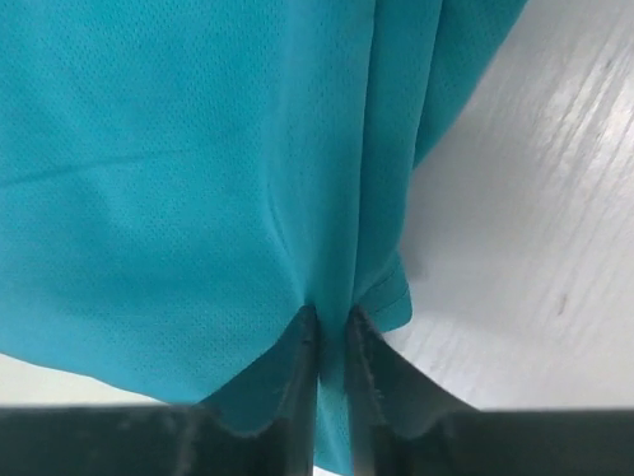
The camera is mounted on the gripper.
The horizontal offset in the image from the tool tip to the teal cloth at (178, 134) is 47 mm left.
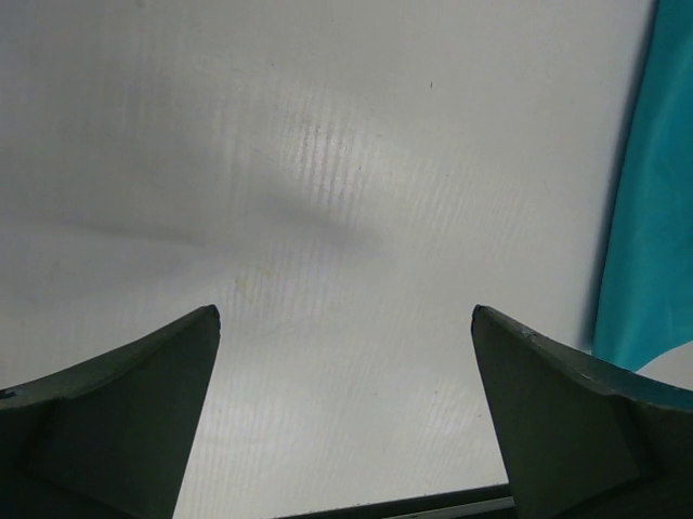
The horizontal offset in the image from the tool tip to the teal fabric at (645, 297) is 193 mm right.
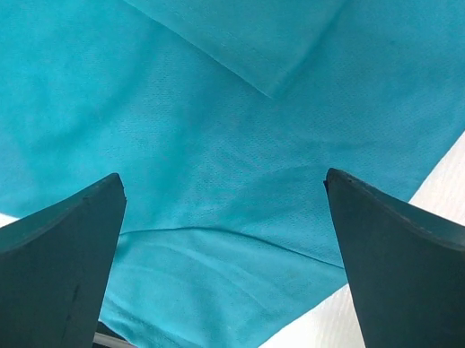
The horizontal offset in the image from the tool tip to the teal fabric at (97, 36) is 74 mm left.
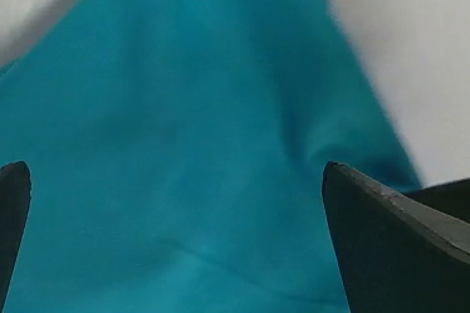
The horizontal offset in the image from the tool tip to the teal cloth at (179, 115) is 5 mm right.
